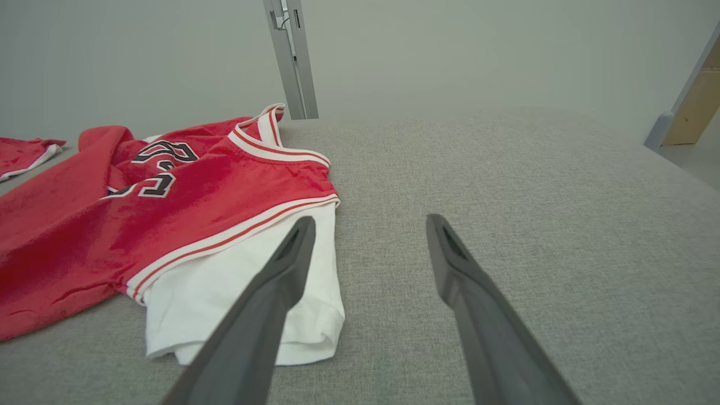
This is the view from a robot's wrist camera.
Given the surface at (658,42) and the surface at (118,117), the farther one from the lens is the surface at (118,117).
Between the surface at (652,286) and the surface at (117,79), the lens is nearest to the surface at (652,286).
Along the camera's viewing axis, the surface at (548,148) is 0.321 meters out.
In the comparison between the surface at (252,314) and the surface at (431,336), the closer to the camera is the surface at (252,314).
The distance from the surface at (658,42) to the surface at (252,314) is 0.987 meters.
